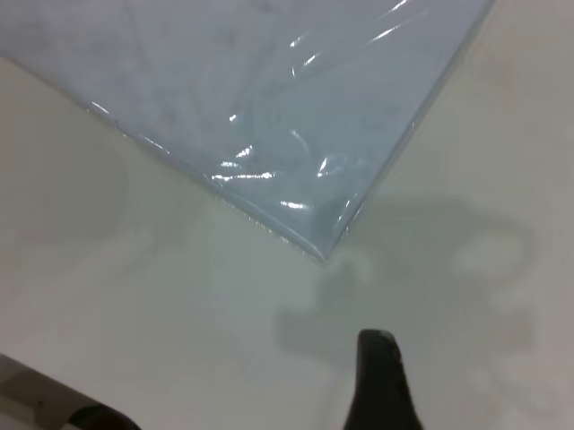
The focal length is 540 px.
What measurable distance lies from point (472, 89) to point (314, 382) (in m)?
0.215

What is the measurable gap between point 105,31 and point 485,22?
0.247 meters

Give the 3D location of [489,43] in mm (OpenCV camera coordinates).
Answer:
(133, -113, 352)

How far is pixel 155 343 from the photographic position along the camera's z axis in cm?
36.0

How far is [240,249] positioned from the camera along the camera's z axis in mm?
358

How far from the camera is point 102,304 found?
362 mm

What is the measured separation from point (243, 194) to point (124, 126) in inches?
3.59

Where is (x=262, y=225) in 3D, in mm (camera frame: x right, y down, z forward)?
(-13, 4, 358)

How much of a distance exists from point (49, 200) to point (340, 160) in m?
0.194

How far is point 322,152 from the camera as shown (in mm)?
356

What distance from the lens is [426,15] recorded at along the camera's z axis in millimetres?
354

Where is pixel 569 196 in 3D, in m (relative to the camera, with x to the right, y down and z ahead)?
(0.182, -0.015, 0.350)

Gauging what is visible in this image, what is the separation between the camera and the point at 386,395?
3.79 inches

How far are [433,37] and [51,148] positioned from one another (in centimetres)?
26.0

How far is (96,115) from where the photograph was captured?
1.193 ft

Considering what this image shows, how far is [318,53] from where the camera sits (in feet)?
1.170

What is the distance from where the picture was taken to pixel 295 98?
14.05 inches

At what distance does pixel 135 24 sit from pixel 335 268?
20.8cm
